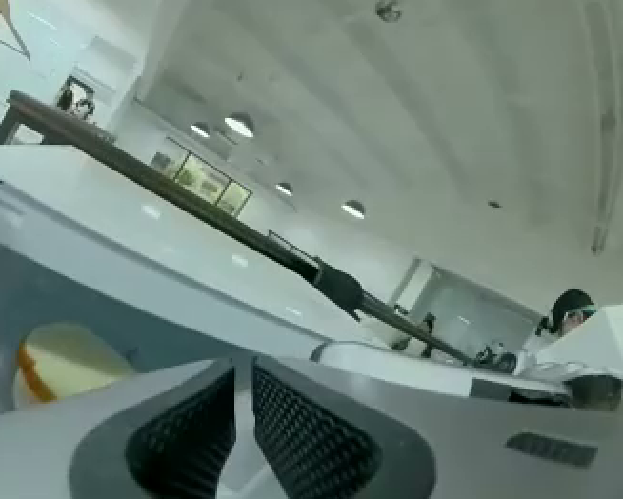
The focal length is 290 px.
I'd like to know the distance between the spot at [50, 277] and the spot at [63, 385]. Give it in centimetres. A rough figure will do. ~20 cm
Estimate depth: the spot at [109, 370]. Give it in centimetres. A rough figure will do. ~24 cm
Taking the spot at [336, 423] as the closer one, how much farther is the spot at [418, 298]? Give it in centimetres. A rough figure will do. ~614 cm
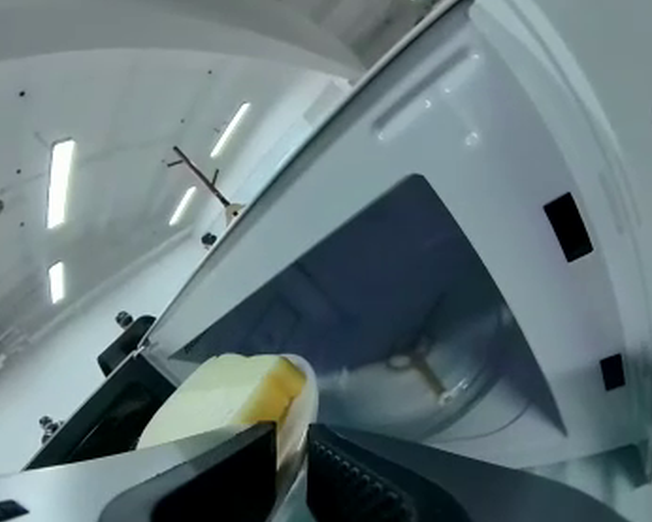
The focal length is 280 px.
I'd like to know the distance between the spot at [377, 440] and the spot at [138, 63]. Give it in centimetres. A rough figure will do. ~383 cm
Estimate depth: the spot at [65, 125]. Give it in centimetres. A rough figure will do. ~214 cm
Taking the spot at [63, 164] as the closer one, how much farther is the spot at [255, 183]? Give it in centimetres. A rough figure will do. ~317 cm
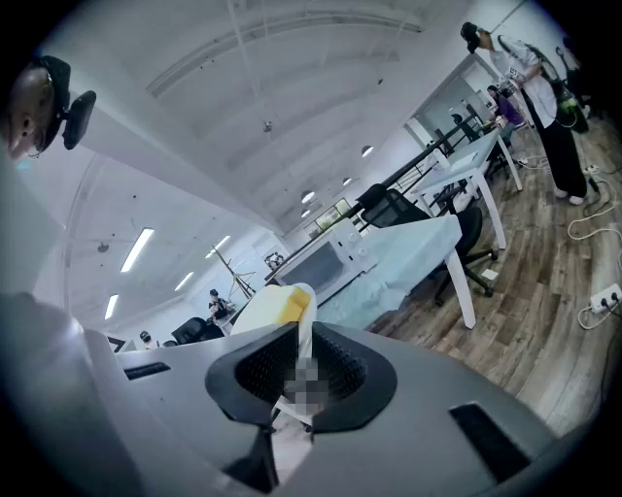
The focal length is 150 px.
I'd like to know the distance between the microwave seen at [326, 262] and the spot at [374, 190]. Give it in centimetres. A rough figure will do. ~102 cm
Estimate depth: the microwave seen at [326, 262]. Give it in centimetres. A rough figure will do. ~66 cm
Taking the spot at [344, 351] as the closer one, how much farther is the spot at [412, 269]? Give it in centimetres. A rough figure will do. ~40 cm
